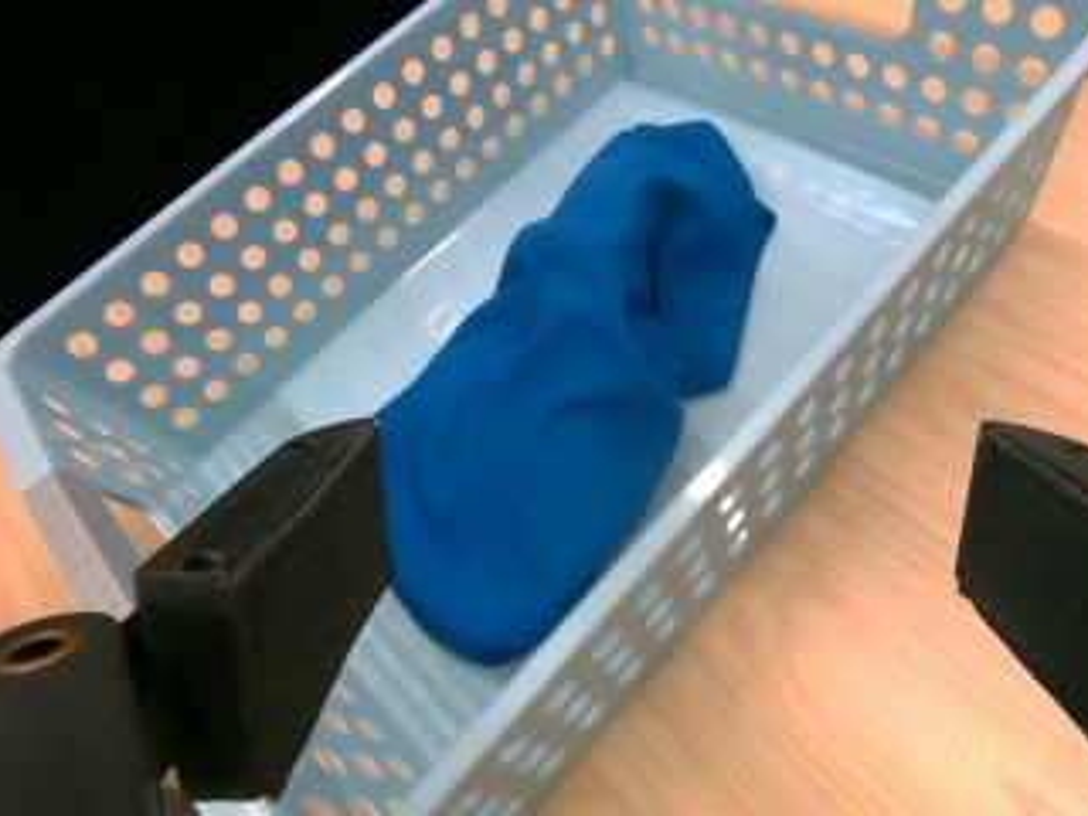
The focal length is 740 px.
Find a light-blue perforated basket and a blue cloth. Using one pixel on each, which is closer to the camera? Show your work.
Light-blue perforated basket: pixel (277, 300), depth ≈ 28.3 cm
Blue cloth: pixel (532, 423), depth ≈ 21.3 cm
Compare the depths: 21.3 < 28.3
Closer: blue cloth
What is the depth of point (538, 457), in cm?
21.1
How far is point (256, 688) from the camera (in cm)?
6.7
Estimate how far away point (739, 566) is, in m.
0.217
